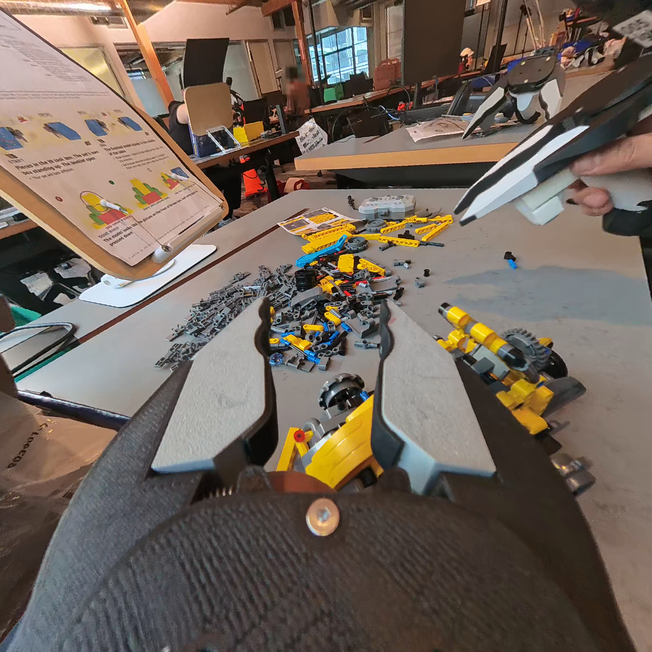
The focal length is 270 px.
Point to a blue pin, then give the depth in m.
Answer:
(509,259), 0.356 m

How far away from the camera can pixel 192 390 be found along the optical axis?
0.262ft

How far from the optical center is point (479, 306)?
0.302 meters

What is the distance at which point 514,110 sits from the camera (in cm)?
58.6

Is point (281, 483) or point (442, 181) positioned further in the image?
point (442, 181)

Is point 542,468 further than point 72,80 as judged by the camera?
No

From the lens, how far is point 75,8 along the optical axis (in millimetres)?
4412

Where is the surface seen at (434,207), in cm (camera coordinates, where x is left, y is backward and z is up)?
(-21.8, -54.9, 23.8)

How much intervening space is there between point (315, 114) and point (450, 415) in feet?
13.144

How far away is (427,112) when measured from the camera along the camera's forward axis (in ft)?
2.966

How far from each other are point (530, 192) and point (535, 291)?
0.383ft

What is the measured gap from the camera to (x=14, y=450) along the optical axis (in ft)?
0.574

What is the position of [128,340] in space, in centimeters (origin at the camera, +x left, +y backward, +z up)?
(26.6, -36.9, -1.9)

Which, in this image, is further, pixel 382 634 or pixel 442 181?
pixel 442 181

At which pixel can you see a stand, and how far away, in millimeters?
[88, 169], 372 millimeters

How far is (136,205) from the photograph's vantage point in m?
0.409

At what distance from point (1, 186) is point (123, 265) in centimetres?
12.5

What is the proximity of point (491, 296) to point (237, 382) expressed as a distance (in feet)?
1.041

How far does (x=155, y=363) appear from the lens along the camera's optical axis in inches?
12.71
